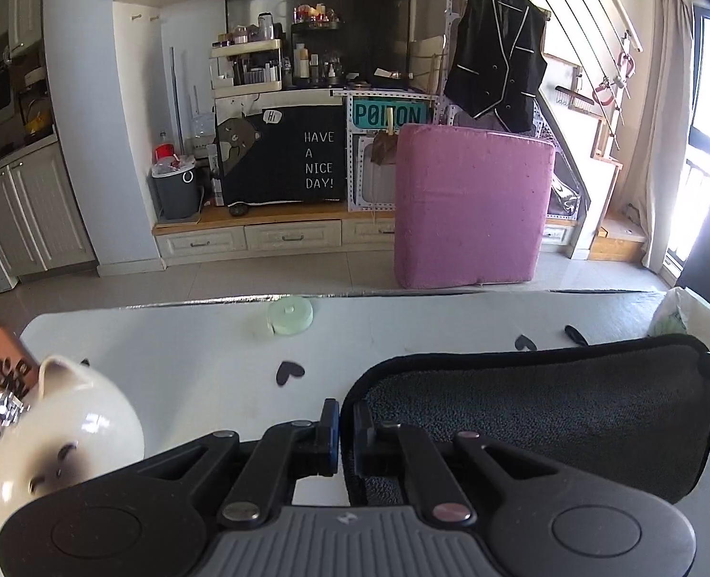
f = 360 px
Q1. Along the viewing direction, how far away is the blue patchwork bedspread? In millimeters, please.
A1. Not visible

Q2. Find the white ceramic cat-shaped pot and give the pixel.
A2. (x=56, y=435)

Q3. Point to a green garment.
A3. Not found

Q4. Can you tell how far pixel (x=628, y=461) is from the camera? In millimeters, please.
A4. About 219 millimeters

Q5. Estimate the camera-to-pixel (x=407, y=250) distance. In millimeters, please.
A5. About 1522 millimeters

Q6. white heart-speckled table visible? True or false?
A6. True

